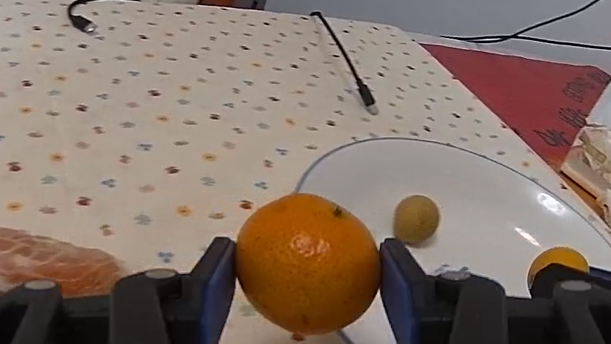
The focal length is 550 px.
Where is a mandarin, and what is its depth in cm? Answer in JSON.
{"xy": [308, 263], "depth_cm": 13.3}
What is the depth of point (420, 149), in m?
0.33
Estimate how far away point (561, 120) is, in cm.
57.2
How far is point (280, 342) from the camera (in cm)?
22.6
